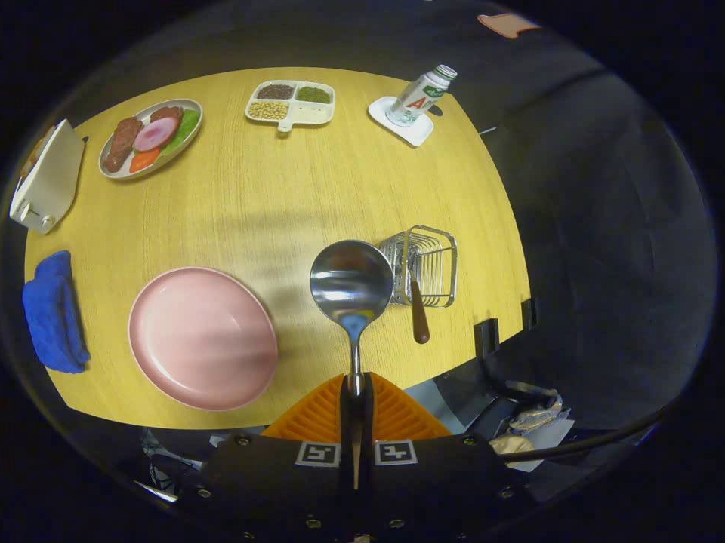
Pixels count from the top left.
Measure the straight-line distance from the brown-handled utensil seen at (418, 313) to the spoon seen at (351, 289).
about 0.121 m
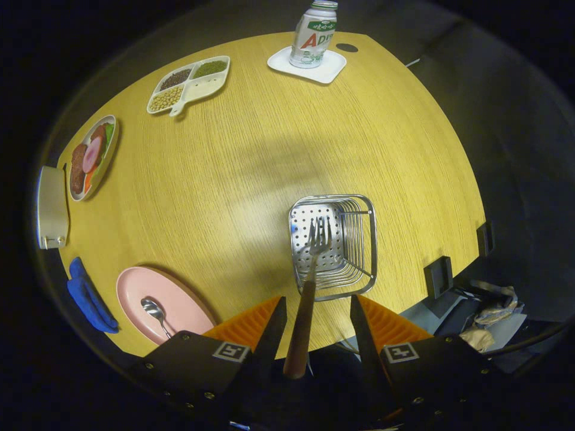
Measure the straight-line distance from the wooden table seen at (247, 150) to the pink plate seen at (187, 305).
about 0.275 m
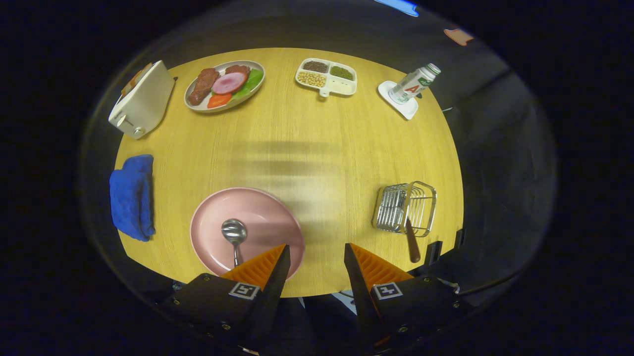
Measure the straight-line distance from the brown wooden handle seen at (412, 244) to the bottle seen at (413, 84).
about 0.429 m
